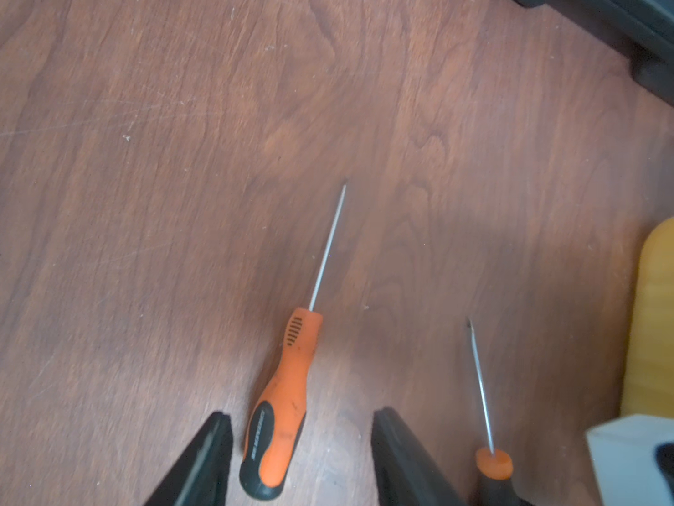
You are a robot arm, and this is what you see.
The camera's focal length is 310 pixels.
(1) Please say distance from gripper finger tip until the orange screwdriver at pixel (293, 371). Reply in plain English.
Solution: Straight-line range from the fingertips to the orange screwdriver at pixel (293, 371): 6 centimeters.
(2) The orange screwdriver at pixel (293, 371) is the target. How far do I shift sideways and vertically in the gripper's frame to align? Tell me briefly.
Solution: The gripper should go 1 centimeter left and 3 centimeters down.
